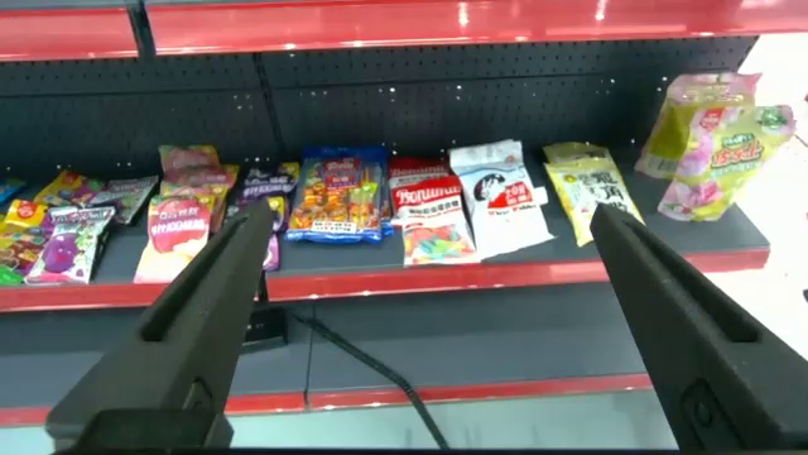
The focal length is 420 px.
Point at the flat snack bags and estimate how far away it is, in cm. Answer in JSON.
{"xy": [341, 207], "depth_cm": 70.1}
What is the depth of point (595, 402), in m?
0.992
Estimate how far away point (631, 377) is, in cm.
96.2
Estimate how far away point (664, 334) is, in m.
0.091
